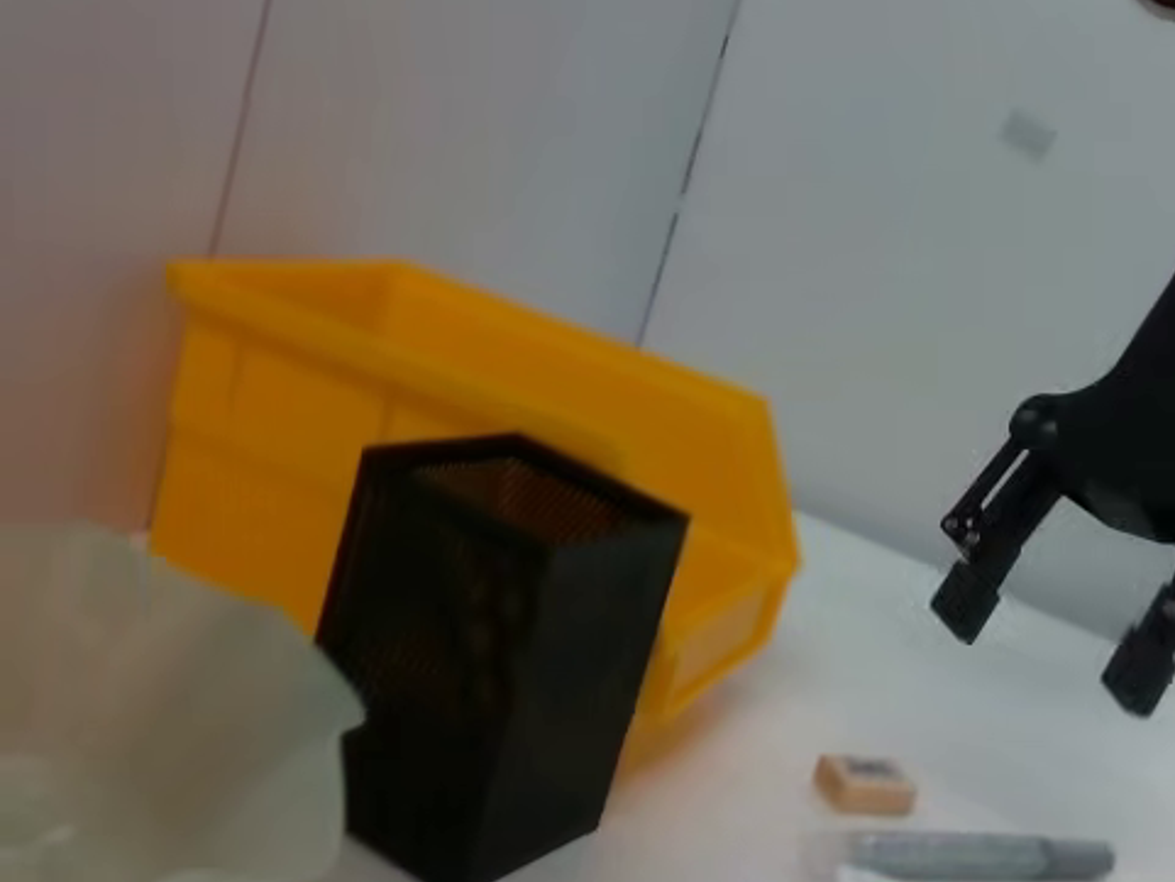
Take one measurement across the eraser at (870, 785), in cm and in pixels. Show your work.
Physical size ~ 3.5 cm
Edges: (817, 785), (912, 785)
Size in the image = 912 - 817 = 95 px
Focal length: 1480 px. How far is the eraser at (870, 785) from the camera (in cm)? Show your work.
Distance from the camera = focal length * physical size / size in the image = 1480 * 3.5 / 95 = 54.5 cm
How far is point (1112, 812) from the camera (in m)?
0.612
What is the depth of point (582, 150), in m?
0.813
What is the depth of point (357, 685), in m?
0.427
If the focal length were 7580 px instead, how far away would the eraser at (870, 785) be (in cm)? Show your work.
Distance from the camera = focal length * physical size / size in the image = 7580 * 3.5 / 95 = 279.3 cm
